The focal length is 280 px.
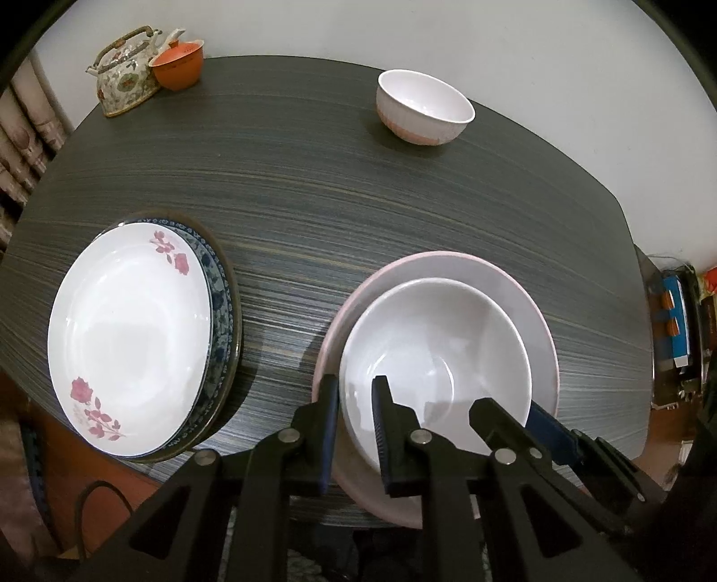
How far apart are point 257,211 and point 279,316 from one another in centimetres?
9.3

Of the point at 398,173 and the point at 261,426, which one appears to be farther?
the point at 398,173

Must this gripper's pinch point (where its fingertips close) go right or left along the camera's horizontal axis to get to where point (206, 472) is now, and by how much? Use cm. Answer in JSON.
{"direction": "left", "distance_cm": 4.0}

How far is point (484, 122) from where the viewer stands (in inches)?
12.61

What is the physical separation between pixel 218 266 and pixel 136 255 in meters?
0.075

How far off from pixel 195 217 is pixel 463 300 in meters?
0.219

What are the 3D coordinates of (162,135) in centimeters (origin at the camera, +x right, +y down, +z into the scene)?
(-22.9, -20.7, 22.1)

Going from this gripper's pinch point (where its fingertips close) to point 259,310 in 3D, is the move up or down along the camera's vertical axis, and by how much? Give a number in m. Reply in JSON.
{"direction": "up", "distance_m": 0.034}

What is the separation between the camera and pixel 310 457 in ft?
0.236

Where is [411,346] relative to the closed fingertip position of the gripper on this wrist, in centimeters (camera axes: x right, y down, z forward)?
(3.3, -1.3, 2.5)

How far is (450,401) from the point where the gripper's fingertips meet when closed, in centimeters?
7.1

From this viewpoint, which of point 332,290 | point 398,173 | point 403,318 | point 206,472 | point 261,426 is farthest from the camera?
point 398,173

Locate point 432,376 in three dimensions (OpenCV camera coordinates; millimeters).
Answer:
(47, 41, 158)

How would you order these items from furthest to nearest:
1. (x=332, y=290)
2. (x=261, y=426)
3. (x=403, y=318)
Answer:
(x=332, y=290) > (x=261, y=426) > (x=403, y=318)

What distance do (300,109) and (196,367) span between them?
0.293 m

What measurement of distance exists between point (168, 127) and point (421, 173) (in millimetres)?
309

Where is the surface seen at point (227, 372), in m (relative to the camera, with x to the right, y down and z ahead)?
(-0.077, 0.039, 0.154)

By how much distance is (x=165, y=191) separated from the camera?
20.4cm

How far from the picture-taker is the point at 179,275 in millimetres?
160

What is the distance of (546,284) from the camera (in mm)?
252

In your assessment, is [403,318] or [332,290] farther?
[332,290]

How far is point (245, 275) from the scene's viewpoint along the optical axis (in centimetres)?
19.9

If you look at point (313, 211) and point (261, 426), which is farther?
point (313, 211)

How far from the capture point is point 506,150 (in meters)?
0.308

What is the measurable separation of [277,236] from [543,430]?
0.232 meters

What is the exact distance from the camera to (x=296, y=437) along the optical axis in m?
0.076

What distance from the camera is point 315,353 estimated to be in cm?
19.4
